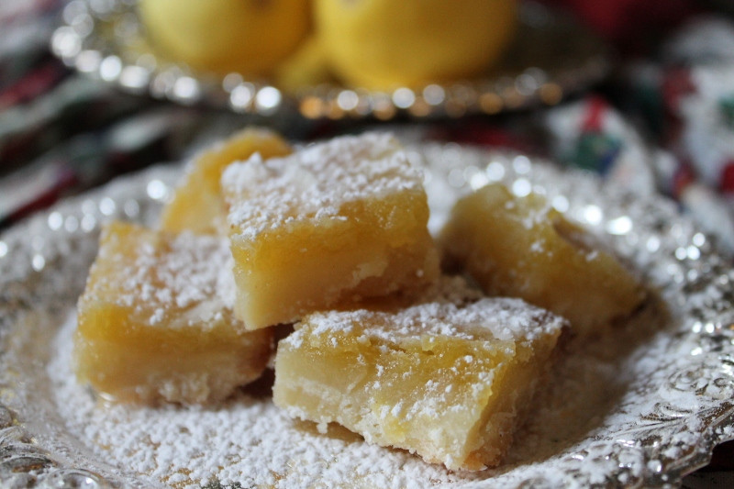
max dimension of the dessert square at (422, 372) (cm) = 5.2
